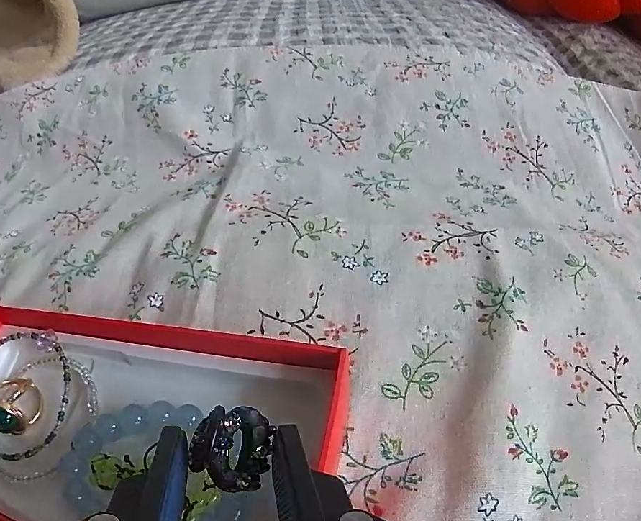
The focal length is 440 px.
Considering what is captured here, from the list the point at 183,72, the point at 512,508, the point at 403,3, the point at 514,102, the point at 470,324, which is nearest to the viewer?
the point at 512,508

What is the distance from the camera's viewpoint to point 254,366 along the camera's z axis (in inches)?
6.20

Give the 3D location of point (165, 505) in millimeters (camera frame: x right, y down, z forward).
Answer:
(-29, 47, 72)

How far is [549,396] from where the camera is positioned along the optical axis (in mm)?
188

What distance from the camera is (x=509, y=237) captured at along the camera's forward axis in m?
0.255

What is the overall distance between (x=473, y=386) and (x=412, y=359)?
33 millimetres

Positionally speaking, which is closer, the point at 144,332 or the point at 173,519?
the point at 173,519

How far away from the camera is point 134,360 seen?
167 millimetres

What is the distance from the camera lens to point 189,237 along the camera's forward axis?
10.54 inches

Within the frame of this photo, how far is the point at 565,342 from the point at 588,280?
50mm

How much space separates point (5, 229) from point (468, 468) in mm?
367

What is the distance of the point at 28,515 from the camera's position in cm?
12.2

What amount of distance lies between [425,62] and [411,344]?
0.269 m

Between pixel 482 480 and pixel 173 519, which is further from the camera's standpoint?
pixel 482 480

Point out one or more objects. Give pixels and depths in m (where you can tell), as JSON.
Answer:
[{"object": "red jewelry box", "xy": [175, 333], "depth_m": 0.157}, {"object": "dark beaded ring", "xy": [233, 445]}, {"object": "blue bead bracelet", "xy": [131, 421]}, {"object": "green stone", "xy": [4, 419], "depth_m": 0.144}]

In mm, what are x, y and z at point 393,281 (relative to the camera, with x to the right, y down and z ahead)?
(39, 11, 235)

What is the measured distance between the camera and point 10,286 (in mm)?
248

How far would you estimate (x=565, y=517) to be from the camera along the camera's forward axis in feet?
0.490
